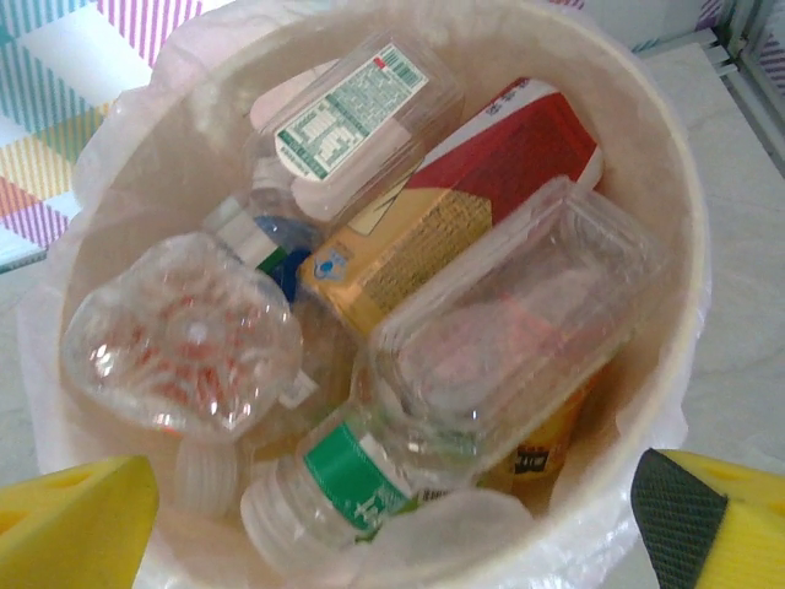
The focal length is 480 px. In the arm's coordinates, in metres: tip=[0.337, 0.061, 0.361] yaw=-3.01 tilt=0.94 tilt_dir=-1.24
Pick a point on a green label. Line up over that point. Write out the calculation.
Green label: at (356, 479)
Going straight down, the gripper lands at: (451, 497)
Gap right in the image: about -0.029 m
Gap up in the image: about 0.006 m
Image right, in the arm's axes = (cos(yaw), sin(yaw)) = (cos(-3.01), sin(-3.01)) = (-0.991, -0.131)
Image up, in the arm's axes = (-sin(yaw), cos(yaw)) = (0.131, -0.991)
Move = gap right * image right + gap up * image up = -0.029 * (-0.991, -0.131) + 0.006 * (0.131, -0.991) = (0.030, -0.002) m
Target = tip + move = (0.337, 0.061) + (0.030, -0.002) = (0.367, 0.059) m
Length of the move = sqrt(0.030^2 + (-0.002)^2) = 0.030 m
Lined up before moving (within 0.02 m)? 0.030 >= 0.02, so no
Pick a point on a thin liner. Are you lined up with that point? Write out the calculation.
Thin liner: at (454, 540)
Going straight down, the gripper lands at: (451, 497)
Gap right in the image: about 0.002 m
Gap up in the image: about -0.011 m
Image right, in the arm's axes = (cos(yaw), sin(yaw)) = (cos(-3.01), sin(-3.01)) = (-0.991, -0.131)
Image up, in the arm's axes = (-sin(yaw), cos(yaw)) = (0.131, -0.991)
Move = gap right * image right + gap up * image up = 0.002 * (-0.991, -0.131) + (-0.011) * (0.131, -0.991) = (-0.003, 0.011) m
Target = tip + move = (0.337, 0.061) + (-0.003, 0.011) = (0.334, 0.072) m
Length of the move = sqrt((-0.003)^2 + 0.011^2) = 0.011 m
Lined up (within 0.02 m)? 0.011 < 0.02, so yes
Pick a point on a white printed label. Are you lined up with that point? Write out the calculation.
White printed label: at (350, 117)
Going straight down, the gripper lands at: (451, 497)
Gap right in the image: about -0.032 m
Gap up in the image: about 0.160 m
Image right, in the arm's axes = (cos(yaw), sin(yaw)) = (cos(-3.01), sin(-3.01)) = (-0.991, -0.131)
Image up, in the arm's axes = (-sin(yaw), cos(yaw)) = (0.131, -0.991)
Move = gap right * image right + gap up * image up = -0.032 * (-0.991, -0.131) + 0.160 * (0.131, -0.991) = (0.053, -0.154) m
Target = tip + move = (0.337, 0.061) + (0.053, -0.154) = (0.390, -0.093) m
Length of the move = sqrt(0.053^2 + (-0.154)^2) = 0.163 m
Lined up (within 0.02 m)? 0.163 >= 0.02, so no
